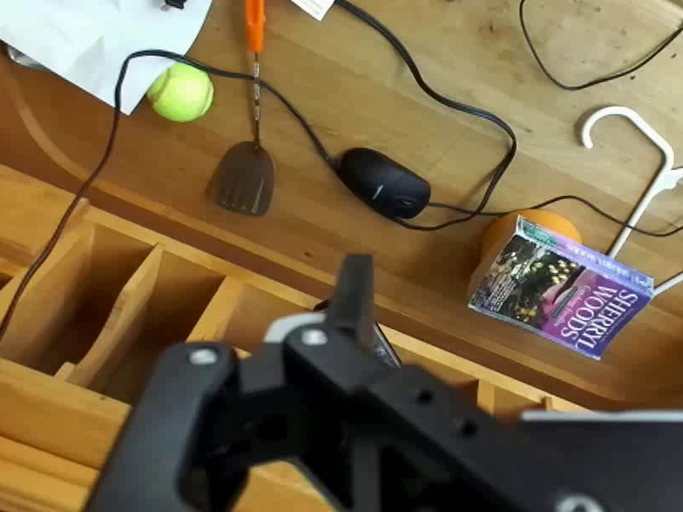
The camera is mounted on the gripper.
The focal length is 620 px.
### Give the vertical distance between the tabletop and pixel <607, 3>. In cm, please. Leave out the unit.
0.0

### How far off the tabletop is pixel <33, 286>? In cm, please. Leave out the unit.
24.2

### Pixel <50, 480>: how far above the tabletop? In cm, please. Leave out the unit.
38.6

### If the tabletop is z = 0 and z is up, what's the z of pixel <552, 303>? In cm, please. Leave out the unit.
8.0

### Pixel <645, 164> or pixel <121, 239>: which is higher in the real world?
pixel <121, 239>

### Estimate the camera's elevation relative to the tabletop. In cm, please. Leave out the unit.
58.7

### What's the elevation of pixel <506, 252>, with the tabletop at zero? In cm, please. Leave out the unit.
7.9

